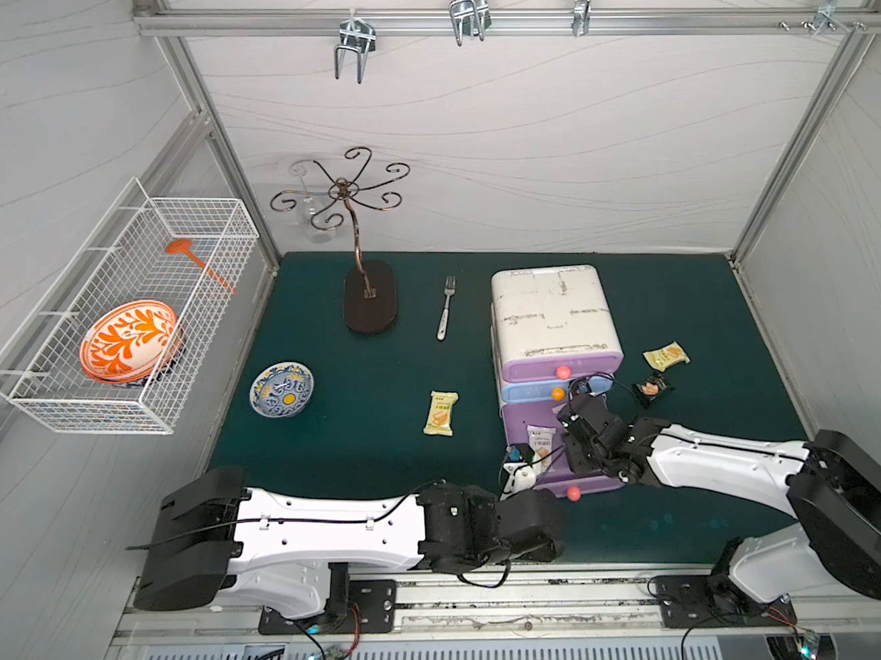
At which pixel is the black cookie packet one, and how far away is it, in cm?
(645, 393), 98.4 cm
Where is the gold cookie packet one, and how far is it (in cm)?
(440, 410), 94.8 cm
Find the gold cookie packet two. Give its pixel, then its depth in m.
(662, 359), 1.031 m
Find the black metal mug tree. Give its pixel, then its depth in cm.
(369, 293), 112.9 cm
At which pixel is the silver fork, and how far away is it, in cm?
(449, 287), 116.2 cm
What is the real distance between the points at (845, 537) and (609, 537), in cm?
44.6
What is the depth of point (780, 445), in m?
0.511
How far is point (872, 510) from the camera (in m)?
0.465
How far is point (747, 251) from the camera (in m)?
1.236
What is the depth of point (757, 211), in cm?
115.4
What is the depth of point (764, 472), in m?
0.500
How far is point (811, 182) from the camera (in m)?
1.018
